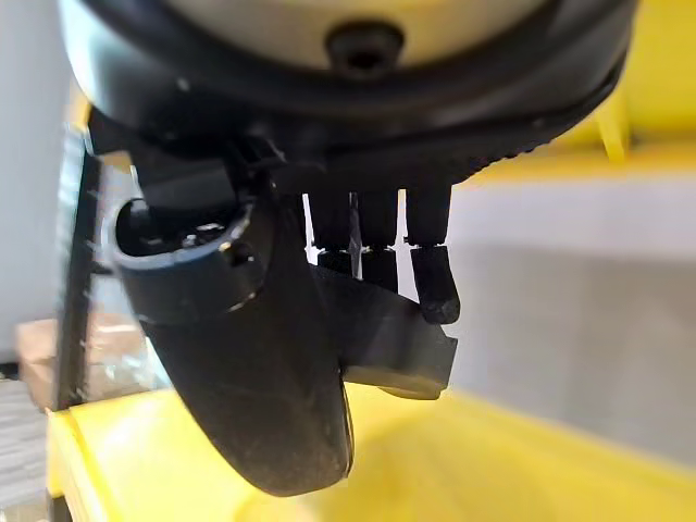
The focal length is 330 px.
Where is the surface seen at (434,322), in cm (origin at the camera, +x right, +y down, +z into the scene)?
(3.3, 2.0, 12.7)

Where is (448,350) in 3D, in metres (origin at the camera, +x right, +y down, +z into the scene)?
(0.043, 0.034, 0.139)

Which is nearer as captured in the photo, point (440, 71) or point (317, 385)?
point (440, 71)

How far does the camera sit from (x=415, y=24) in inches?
1.62

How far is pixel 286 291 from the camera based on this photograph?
0.062 meters

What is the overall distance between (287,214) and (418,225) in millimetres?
80

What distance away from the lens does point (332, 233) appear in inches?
5.92

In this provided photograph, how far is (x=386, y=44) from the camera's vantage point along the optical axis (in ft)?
0.138

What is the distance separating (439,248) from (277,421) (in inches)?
3.69

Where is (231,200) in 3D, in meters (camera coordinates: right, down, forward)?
(-0.019, -0.012, 0.054)

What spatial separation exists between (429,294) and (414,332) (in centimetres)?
1.6

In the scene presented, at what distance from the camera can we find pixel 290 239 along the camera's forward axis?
0.064 metres

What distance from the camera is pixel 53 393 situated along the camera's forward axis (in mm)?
363

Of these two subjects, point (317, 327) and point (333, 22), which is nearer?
point (333, 22)

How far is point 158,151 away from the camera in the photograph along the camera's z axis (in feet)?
0.174

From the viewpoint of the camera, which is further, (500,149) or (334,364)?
(334,364)

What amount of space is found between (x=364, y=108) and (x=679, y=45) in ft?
0.568

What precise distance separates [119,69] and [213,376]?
5.2 cm

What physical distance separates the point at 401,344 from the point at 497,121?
0.266 feet

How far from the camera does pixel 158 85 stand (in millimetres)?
45

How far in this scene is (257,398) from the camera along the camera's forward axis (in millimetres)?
68
